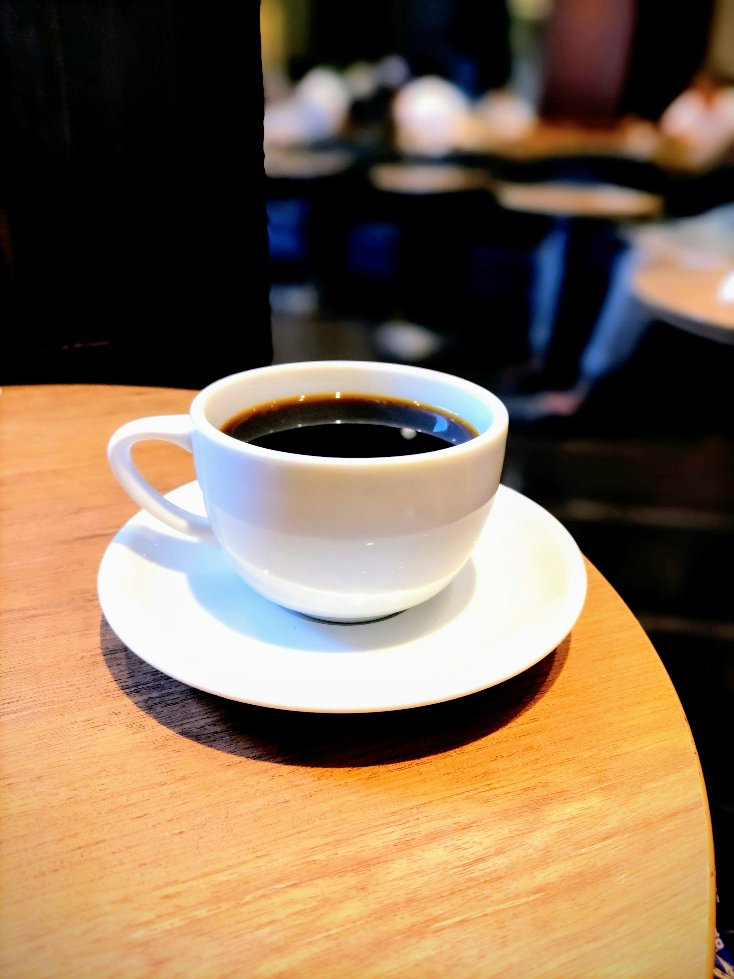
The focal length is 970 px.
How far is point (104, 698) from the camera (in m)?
0.288
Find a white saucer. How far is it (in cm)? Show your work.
Location: (345, 659)
Endpoints: (111, 624), (576, 616)
Size in the image = √((576 − 111)² + (624 − 616)²) = 465 px
Real size ≈ 14.7 cm
Depth = focal length × real size ÷ size in the image = 970 × 14.7 ÷ 465 = 30.7 cm
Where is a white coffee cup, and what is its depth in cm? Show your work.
Location: (325, 498)
Endpoints: (114, 469), (489, 504)
Size in the image = √((489 − 114)² + (504 − 469)²) = 377 px
Real size ≈ 11.4 cm
Depth = focal length × real size ÷ size in the image = 970 × 11.4 ÷ 377 = 29.3 cm
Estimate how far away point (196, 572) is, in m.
0.335
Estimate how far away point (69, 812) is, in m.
0.251
